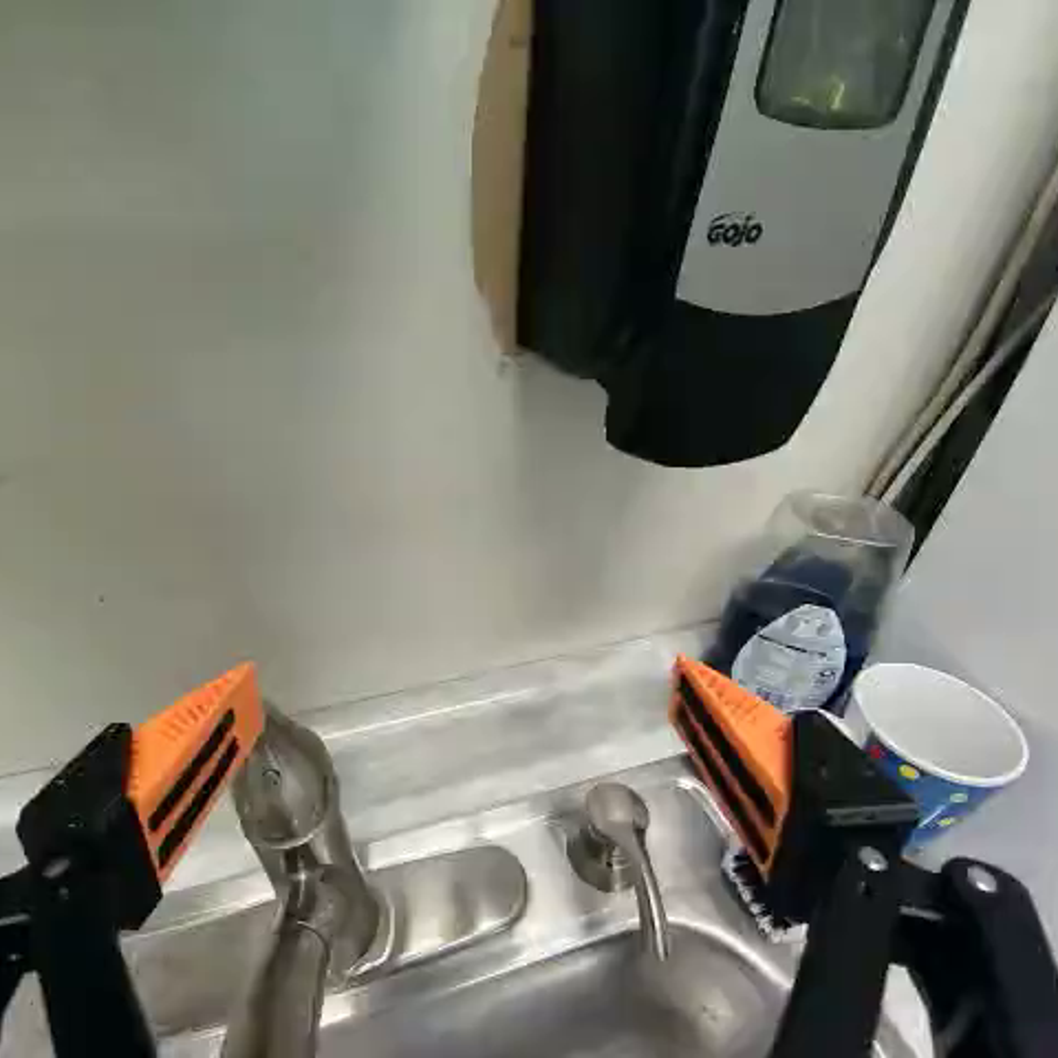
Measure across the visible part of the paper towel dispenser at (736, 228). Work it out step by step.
True size ≈ 13.3 cm
Opposite edges: (522, 217), (883, 237)
Size in the image = √((883 - 522)² + (237 - 217)²) = 362 px
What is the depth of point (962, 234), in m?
0.288
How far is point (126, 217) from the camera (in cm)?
19.5
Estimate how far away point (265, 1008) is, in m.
0.180
